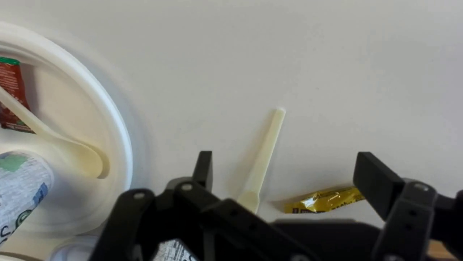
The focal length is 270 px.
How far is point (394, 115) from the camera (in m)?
0.25
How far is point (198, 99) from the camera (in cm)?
25.0
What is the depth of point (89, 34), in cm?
23.2
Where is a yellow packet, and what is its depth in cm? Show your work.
Position in the image: (326, 199)
Edges: (321, 190), (325, 212)
Size in pixels = √((325 − 321)² + (212 − 190)²) = 22 px
Physical size ≈ 2.2 cm
Distance from the camera = focal length × physical size / size in pixels = 270 × 2.2 / 22 = 27.0 cm
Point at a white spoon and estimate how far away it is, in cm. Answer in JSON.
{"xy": [78, 154], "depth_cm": 27.0}
